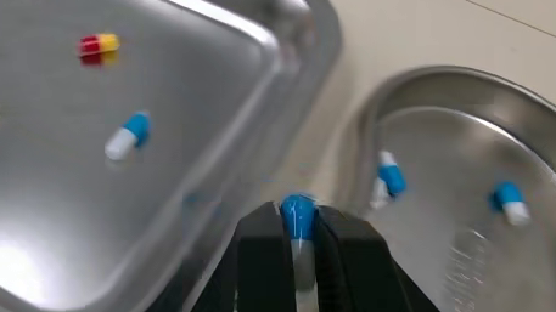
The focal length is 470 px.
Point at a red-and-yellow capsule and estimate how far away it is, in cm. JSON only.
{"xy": [96, 43], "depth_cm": 20.8}
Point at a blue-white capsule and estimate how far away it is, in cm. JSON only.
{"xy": [132, 136], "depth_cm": 18.7}
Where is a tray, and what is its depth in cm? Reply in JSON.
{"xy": [37, 261], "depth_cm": 16.0}
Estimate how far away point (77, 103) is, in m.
0.200
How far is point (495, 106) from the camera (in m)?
0.216
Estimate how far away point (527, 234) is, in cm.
20.0
